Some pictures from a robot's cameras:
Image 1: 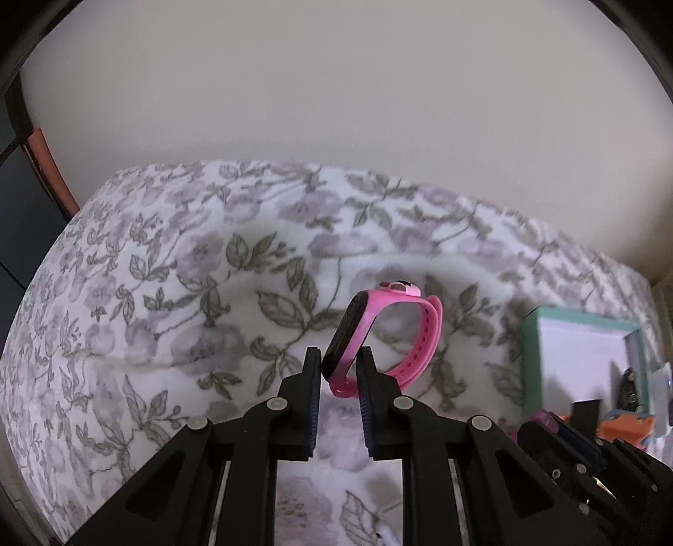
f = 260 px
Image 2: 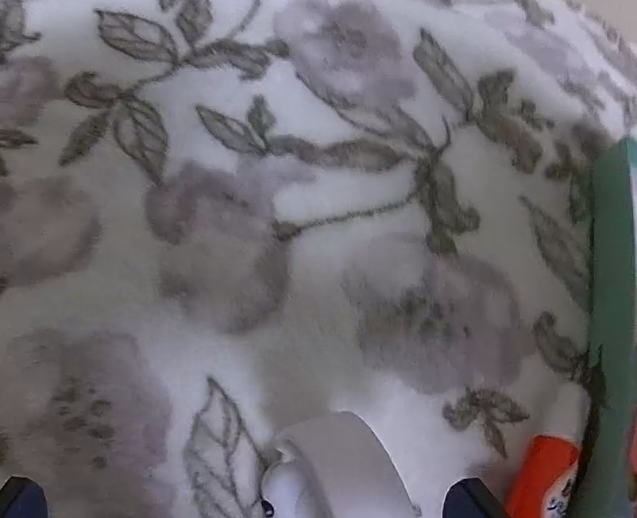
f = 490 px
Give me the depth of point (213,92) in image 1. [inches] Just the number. 11.1
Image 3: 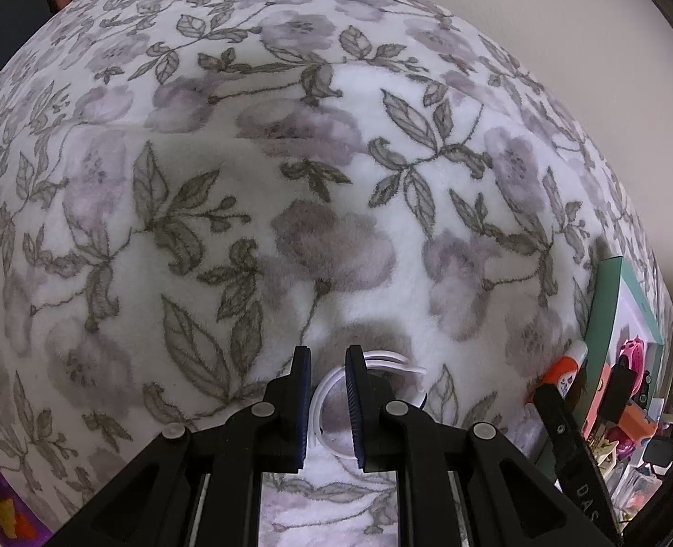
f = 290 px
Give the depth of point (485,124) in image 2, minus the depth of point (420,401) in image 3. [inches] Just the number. 2.5
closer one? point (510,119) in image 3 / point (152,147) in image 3 point (152,147) in image 3
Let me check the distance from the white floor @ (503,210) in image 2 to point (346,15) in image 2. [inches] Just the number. 4.6
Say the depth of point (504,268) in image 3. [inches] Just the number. 6.5
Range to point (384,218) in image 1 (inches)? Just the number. 10.6
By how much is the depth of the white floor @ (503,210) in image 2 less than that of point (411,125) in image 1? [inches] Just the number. 2.8
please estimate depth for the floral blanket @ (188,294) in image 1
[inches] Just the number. 8.9
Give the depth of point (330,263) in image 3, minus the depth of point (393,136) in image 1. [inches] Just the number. -5.4
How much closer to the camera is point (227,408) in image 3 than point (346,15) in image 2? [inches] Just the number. 3.6
